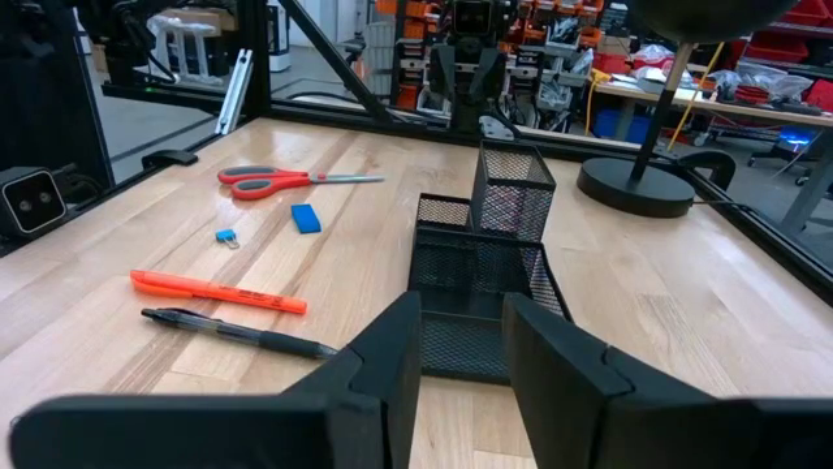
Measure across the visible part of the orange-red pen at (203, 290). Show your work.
Physical size ~ 13.2 cm
Edges: (132, 280), (306, 305)
Apparent size = sqrt((306 - 132)**2 + (305 - 280)**2) = 176 px
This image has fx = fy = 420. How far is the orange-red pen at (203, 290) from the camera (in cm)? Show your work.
Depth = focal length * physical size / apparent size = 420 * 13.2 / 176 = 31.5 cm
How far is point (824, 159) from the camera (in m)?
2.37
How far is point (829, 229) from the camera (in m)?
2.54
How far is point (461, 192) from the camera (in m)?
0.54
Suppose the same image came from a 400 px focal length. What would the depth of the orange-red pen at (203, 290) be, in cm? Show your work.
Depth = focal length * physical size / apparent size = 400 * 13.2 / 176 = 30.0 cm
